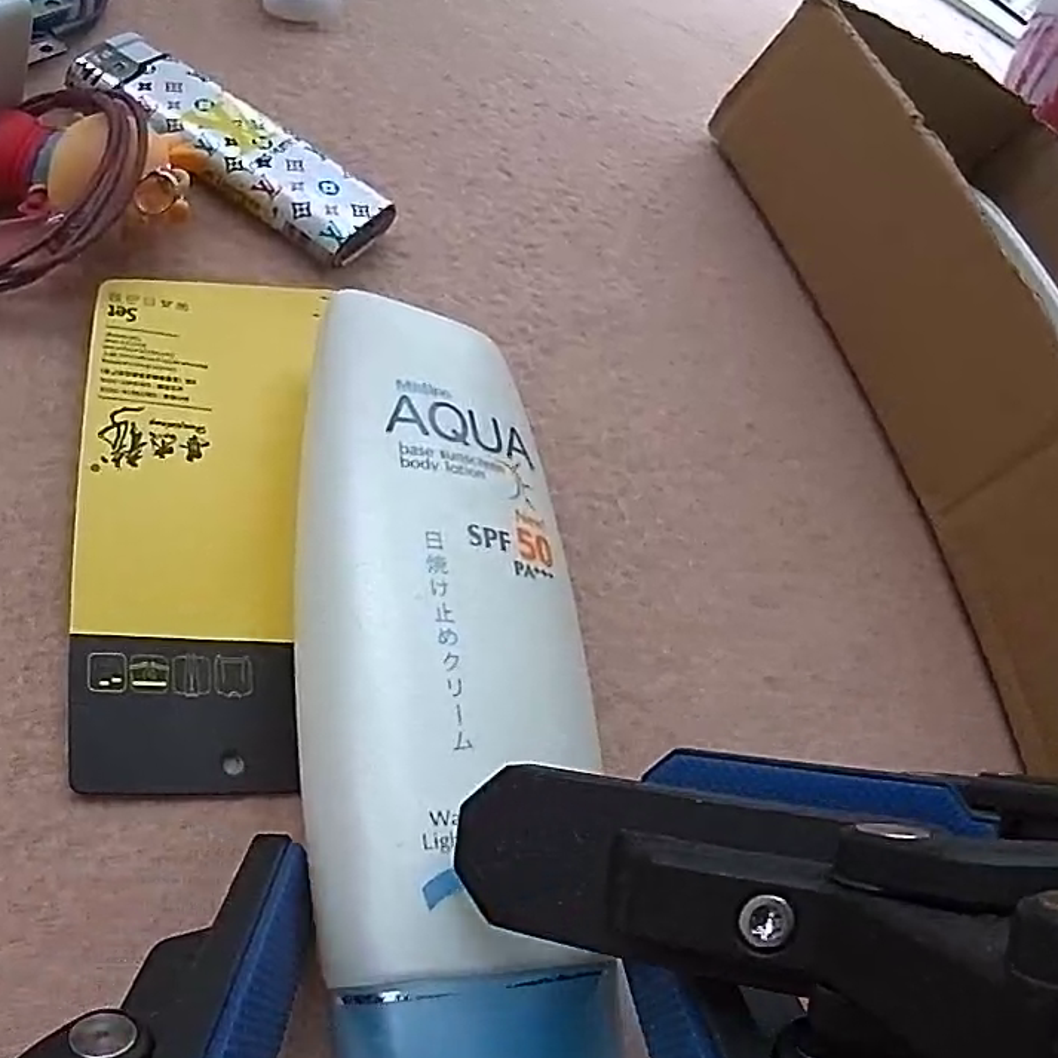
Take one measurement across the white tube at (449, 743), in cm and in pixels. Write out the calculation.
Physical size ≈ 4.2 cm
Edges: (301, 755), (595, 733)
Apparent size = √((595 - 301)² + (755 - 733)²) = 295 px
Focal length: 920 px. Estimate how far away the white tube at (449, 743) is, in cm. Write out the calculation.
Distance from the camera = focal length × physical size / apparent size = 920 × 4.2 / 295 = 13.1 cm
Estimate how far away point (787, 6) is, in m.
0.363
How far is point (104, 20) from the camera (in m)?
0.181
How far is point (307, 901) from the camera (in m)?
0.117
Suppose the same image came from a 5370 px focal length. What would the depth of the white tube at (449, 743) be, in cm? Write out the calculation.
Distance from the camera = focal length × physical size / apparent size = 5370 × 4.2 / 295 = 76.5 cm
